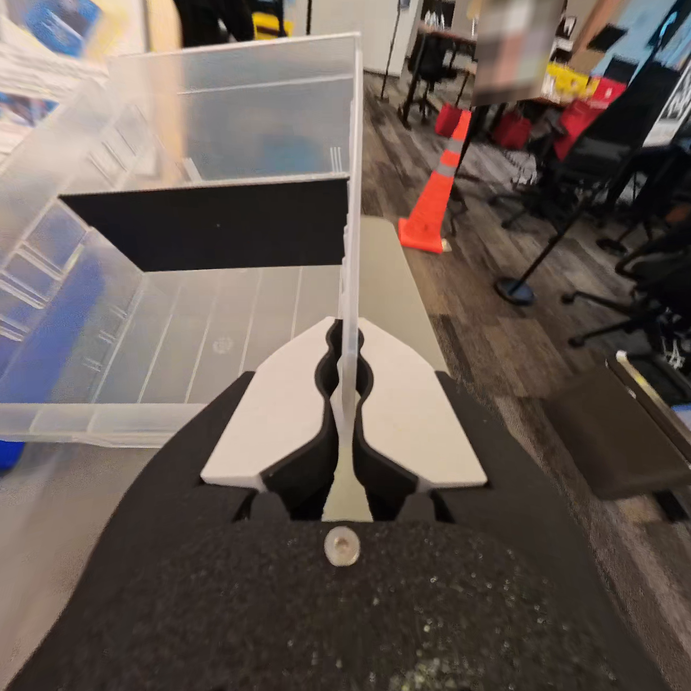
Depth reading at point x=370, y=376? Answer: roughly 9.3 centimeters
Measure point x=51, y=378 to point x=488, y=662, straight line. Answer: roughly 26.1 centimeters
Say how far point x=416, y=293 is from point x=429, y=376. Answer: roughly 47.2 centimeters
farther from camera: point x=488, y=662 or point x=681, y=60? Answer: point x=681, y=60
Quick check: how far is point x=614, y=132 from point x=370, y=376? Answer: roughly 274.0 centimeters
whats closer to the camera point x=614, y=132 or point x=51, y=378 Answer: point x=51, y=378
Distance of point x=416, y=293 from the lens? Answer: roughly 54.1 centimeters
